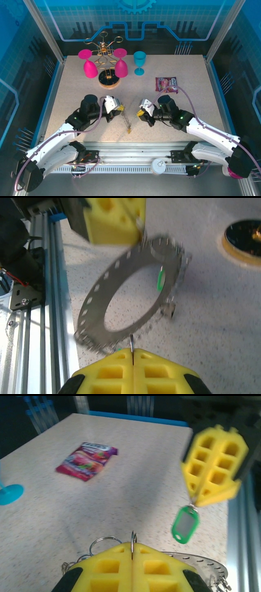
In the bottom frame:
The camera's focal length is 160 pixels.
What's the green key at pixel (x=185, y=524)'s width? about 2.0 cm
